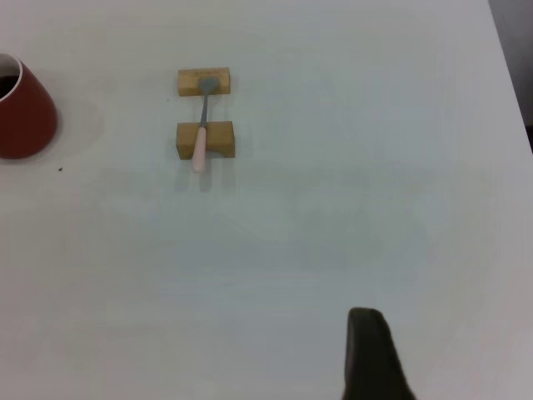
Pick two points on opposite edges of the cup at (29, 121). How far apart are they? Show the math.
Real size ~ 9.4 cm
Edge pixels: (29, 68), (29, 157)
Apparent size = 157 - 68 = 89 px
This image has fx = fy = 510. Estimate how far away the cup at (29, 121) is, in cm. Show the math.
Distance from the camera = focal length * real size / apparent size = 510 * 9.4 / 89 = 53.9 cm
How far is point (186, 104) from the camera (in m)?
0.60
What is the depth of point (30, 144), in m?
0.55
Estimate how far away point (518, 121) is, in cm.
57.7
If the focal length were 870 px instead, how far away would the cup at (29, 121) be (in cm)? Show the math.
Distance from the camera = focal length * real size / apparent size = 870 * 9.4 / 89 = 91.9 cm
